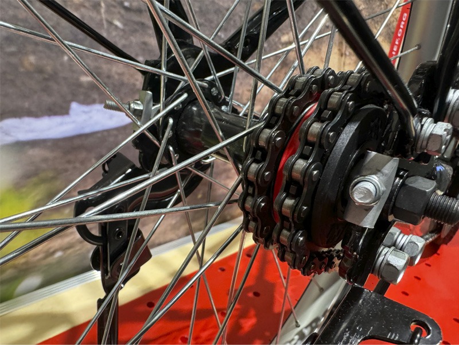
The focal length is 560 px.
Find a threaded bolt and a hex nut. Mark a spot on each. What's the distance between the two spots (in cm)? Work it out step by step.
Threaded bolt: pixel (365, 191), depth ≈ 18.4 cm
Hex nut: pixel (413, 199), depth ≈ 19.6 cm
Gap across the image ≈ 2.0 cm
Depth gap = 19.6 − 18.4 = 1.2 cm
Total distance = √(gap across the image² + depth gap²) = √(2.0² + 1.2²) = 2.3 cm
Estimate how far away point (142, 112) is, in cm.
25.2
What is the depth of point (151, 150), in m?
0.28
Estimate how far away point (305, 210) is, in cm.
18.9
